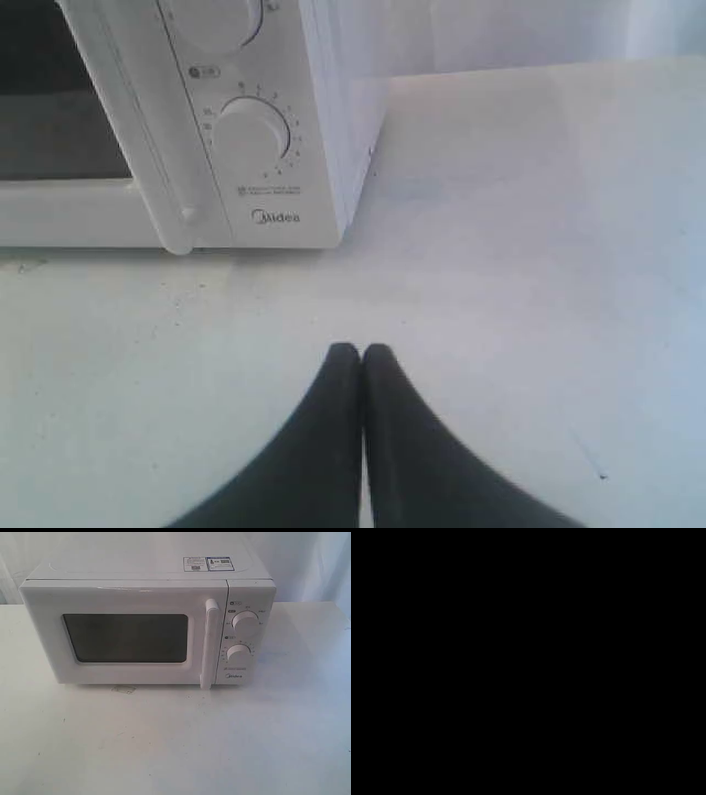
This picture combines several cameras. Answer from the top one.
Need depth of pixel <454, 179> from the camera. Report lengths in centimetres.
44.6 cm
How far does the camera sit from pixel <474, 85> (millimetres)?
613 mm
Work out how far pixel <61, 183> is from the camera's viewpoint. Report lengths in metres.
0.390 m
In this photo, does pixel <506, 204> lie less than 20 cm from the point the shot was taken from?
no
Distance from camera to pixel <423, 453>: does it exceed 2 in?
yes
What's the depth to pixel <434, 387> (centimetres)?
28.1 cm
